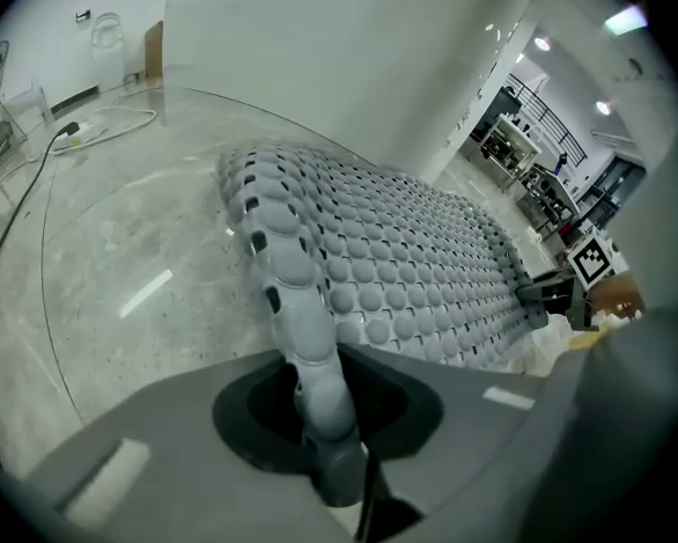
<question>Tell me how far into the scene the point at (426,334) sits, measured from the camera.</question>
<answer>~140 millimetres</answer>
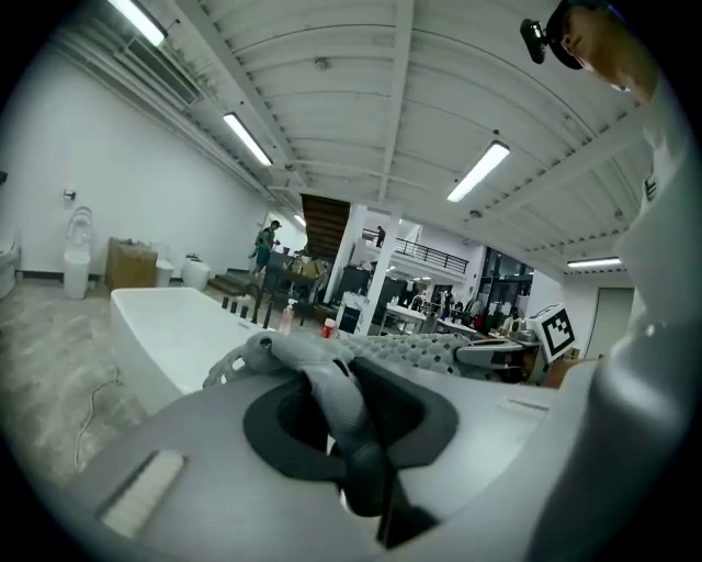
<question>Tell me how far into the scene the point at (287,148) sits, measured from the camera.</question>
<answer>~2277 millimetres</answer>
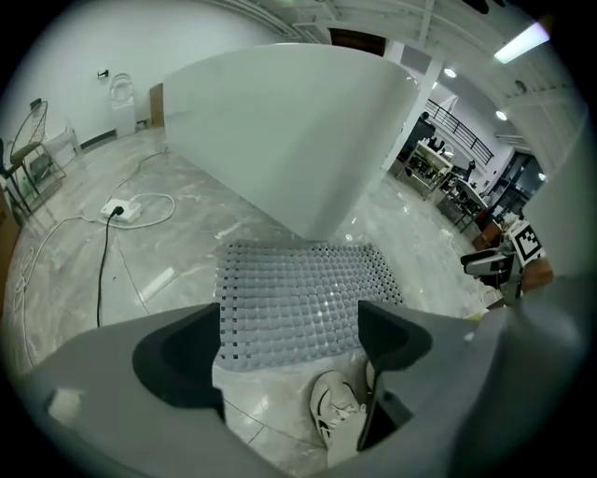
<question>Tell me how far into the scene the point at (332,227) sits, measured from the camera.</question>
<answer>~479 millimetres</answer>
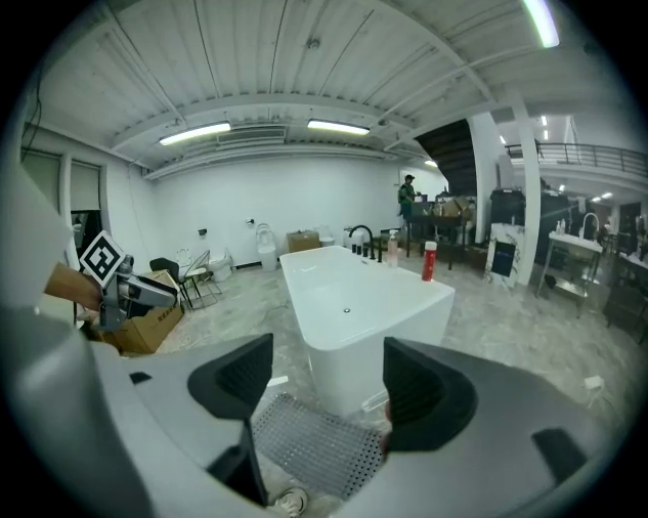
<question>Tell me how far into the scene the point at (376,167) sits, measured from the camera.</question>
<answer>~4025 millimetres</answer>
